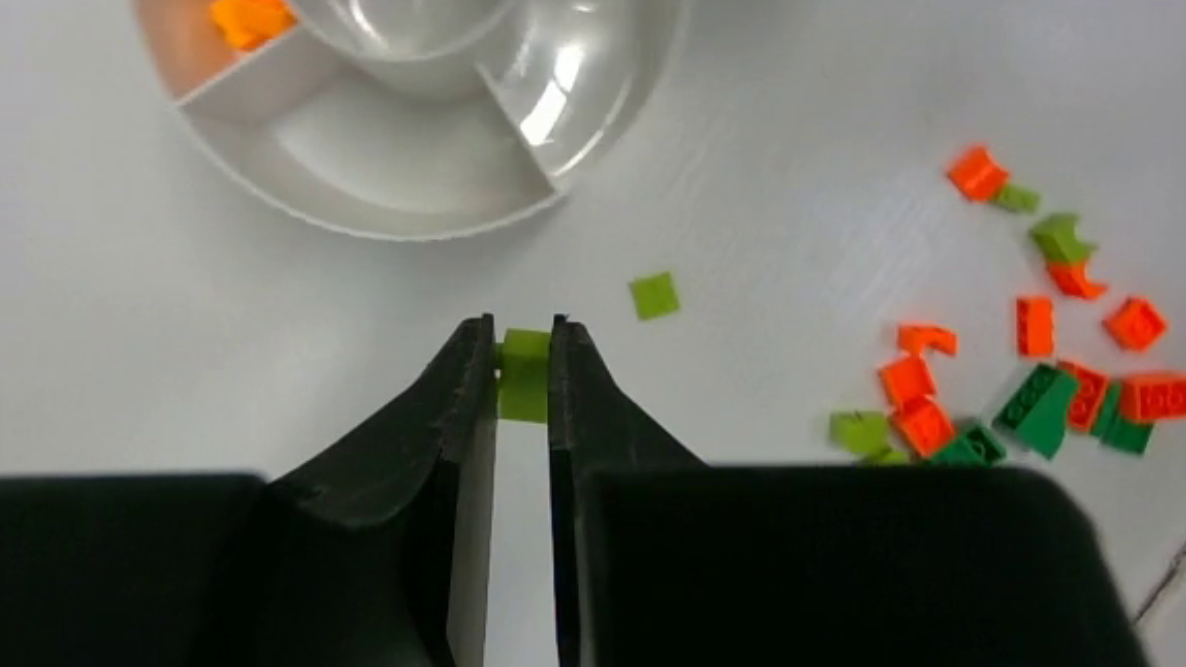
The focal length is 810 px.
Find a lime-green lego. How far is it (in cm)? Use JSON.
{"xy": [651, 294], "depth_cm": 31.3}
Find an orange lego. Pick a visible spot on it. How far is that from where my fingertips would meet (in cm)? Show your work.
Where the fingertips would meet: at (524, 339), depth ~ 14.9 cm
Orange lego: at (1034, 308), depth ~ 31.6 cm
Ahead = object depth - fingertip depth = 31.6 - 14.9 = 16.7 cm
Right of the fingertips ~ 19.3 cm
Down from the fingertips ~ 0.9 cm
Distance = sqrt(ahead**2 + right**2 + down**2) = sqrt(16.7**2 + 19.3**2 + 0.9**2) = 25.5 cm
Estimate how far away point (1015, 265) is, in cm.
32.1
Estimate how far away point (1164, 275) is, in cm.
32.4
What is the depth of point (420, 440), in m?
0.089
